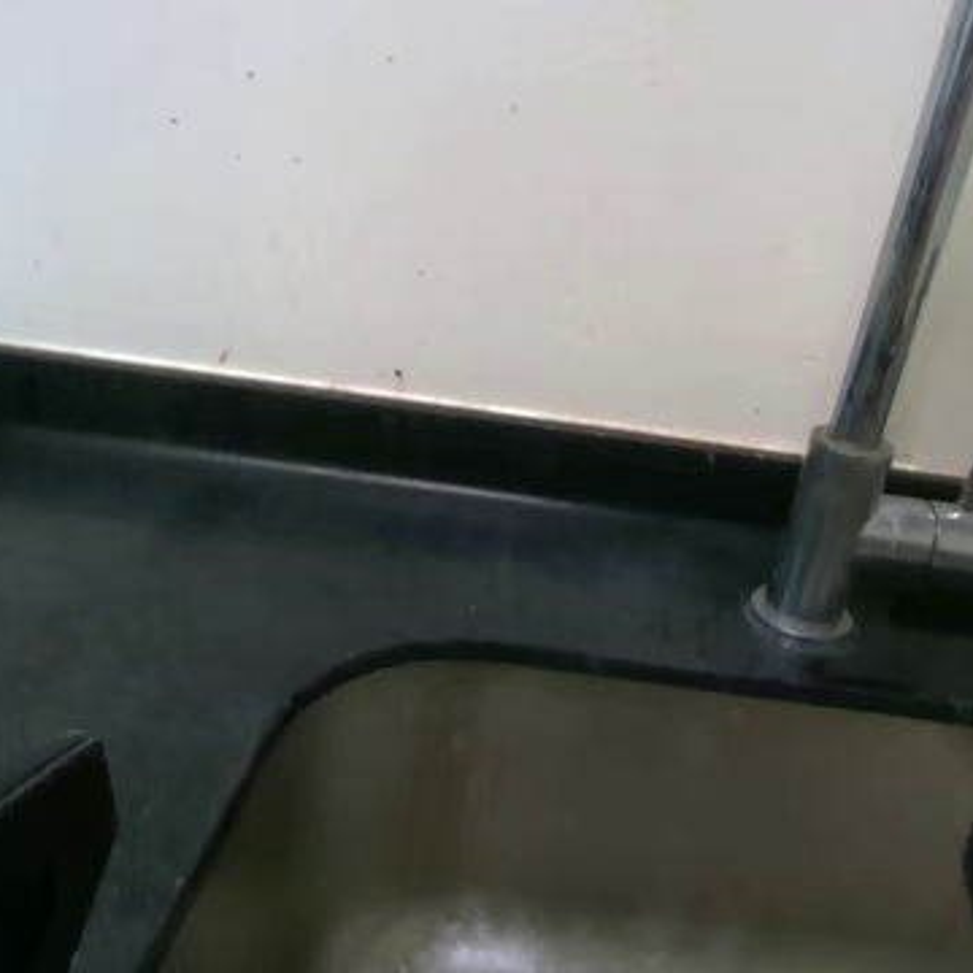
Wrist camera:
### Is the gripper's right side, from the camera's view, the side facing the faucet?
Yes

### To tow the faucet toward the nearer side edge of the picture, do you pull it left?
No

